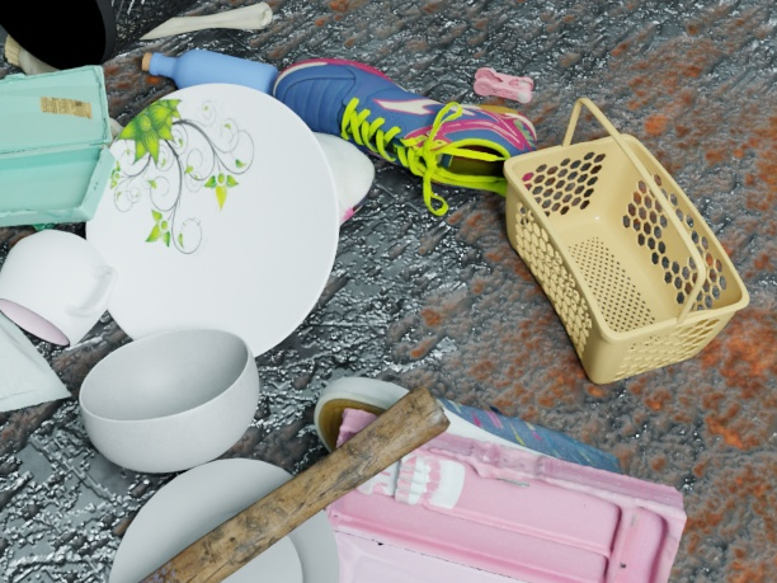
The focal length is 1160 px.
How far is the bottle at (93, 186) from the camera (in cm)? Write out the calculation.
Edges: (117, 121), (37, 229)
Actual size across the line of sight ≈ 11.8 cm
Size in pixels = sqrt((117 - 37)^2 + (229 - 121)^2) = 134 px
Depth = focal length * actual size / size in pixels = 1160 * 11.8 / 134 = 102.1 cm
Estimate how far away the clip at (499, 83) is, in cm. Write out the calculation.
Edges: (474, 80), (533, 90)
Actual size across the line of sight ≈ 5.9 cm
Size in pixels = sqrt((533 - 474)^2 + (90 - 80)^2) = 60 px
Depth = focal length * actual size / size in pixels = 1160 * 5.9 / 60 = 114.1 cm
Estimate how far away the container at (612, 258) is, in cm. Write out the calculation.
Edges: (574, 103), (715, 338)
Actual size across the line of sight ≈ 21.5 cm
Size in pixels = sqrt((715 - 574)^2 + (338 - 103)^2) = 274 px
Depth = focal length * actual size / size in pixels = 1160 * 21.5 / 274 = 91.0 cm
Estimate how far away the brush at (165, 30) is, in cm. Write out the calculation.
Edges: (5, 58), (271, 21)
Actual size across the line of sight ≈ 26.9 cm
Size in pixels = sqrt((271 - 5)^2 + (58 - 21)^2) = 269 px
Depth = focal length * actual size / size in pixels = 1160 * 26.9 / 269 = 116.0 cm
